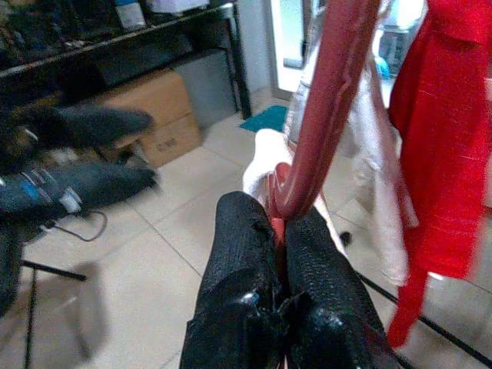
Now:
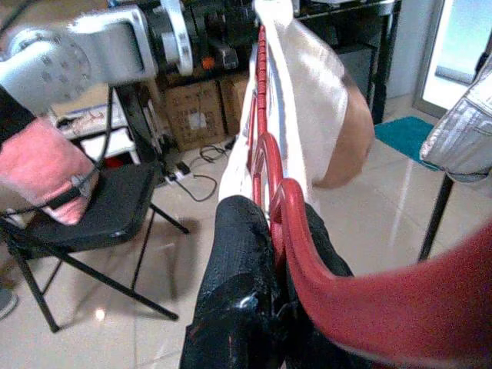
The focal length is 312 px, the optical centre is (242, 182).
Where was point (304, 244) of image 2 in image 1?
moved
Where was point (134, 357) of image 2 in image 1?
out of view
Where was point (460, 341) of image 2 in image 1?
on the gripper
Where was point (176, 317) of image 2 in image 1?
out of view
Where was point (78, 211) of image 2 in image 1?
out of view
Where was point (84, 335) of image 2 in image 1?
out of view
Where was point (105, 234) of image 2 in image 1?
out of view
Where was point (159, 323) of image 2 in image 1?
out of view
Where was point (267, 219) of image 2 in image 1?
on the gripper
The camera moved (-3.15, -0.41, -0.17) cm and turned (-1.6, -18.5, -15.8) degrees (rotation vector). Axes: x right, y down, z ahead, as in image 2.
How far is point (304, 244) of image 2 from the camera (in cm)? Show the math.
Same point in image 1: it moved, so can't triangulate
Depth ≈ 6.9 cm
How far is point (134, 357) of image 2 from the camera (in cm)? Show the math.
Same point in image 1: out of view, so can't triangulate
Depth ≈ 95.4 cm
